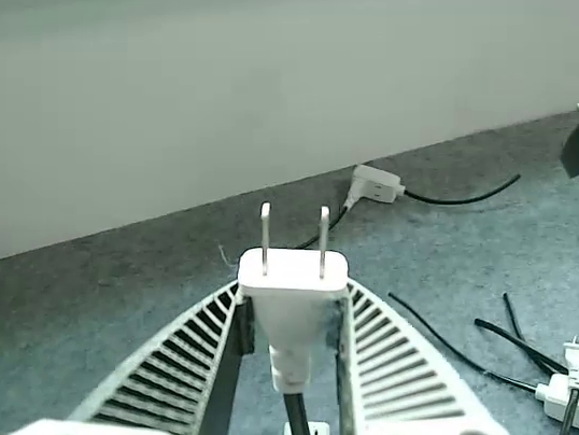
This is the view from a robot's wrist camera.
lens-to-plug seen at 294,278 distance ... 123 mm.
the surface at 495,411 compared to the surface at 274,176, nearer ... The surface at 495,411.
direct distance the surface at 495,411–the plug seen at 294,278 ... 289 mm.
the surface at 375,392 camera range ... 87 mm.
distance from camera to the surface at 411,163 ... 566 mm.
the surface at 410,65 distance from lens ... 509 mm.
the surface at 249,197 camera depth ... 526 mm.
